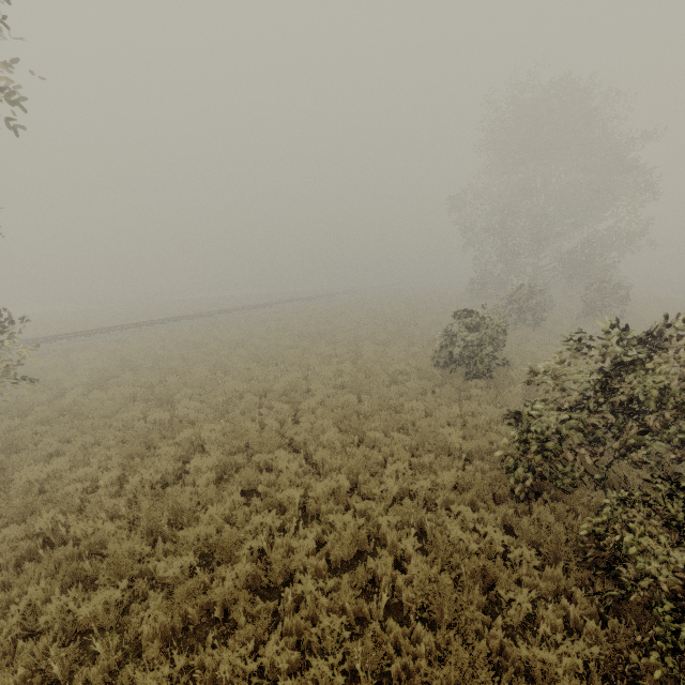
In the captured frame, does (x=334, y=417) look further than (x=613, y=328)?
Yes

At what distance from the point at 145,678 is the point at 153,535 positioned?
3.03 meters

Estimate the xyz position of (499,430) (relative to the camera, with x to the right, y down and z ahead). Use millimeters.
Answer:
(4285, 2413, 9359)

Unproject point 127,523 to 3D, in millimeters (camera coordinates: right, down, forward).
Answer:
(-3862, 3265, 6164)

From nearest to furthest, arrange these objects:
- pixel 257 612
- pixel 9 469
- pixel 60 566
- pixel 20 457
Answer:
pixel 257 612, pixel 60 566, pixel 9 469, pixel 20 457

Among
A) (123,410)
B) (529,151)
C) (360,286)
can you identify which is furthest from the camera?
(360,286)

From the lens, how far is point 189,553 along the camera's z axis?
5.47 metres

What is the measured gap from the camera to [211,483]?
300 inches

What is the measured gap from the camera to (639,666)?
3730 millimetres

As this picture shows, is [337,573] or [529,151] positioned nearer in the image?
[337,573]

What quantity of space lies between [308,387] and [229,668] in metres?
10.1

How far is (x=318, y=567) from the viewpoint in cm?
536

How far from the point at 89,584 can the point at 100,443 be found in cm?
510

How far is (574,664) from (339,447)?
548 centimetres

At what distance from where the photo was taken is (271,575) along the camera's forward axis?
17.4 ft

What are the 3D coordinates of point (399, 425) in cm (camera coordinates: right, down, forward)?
(160, 232, 956)

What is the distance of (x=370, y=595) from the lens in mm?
4758

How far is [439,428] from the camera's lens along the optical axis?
9.28 meters

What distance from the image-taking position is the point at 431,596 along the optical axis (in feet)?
15.0

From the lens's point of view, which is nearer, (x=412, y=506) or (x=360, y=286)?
(x=412, y=506)

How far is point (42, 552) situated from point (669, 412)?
404 inches

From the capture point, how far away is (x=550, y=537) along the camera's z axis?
5434 millimetres
